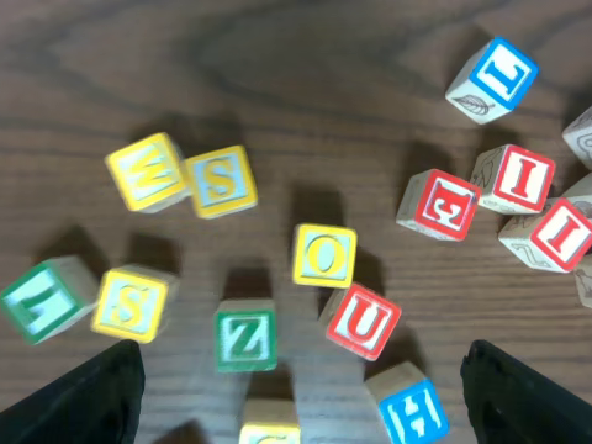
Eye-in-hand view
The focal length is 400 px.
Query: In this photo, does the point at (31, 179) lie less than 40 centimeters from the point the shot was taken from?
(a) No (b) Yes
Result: b
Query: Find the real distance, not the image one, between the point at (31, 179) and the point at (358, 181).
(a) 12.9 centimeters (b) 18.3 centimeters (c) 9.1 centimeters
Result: b
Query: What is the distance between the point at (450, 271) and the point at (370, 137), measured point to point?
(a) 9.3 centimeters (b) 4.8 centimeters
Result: a
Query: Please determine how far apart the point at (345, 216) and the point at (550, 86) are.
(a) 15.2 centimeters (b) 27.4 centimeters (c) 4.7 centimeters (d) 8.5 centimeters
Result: a
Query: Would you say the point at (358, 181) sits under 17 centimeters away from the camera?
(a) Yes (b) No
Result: b
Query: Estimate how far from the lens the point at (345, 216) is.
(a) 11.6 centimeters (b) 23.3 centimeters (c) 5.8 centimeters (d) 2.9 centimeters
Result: b
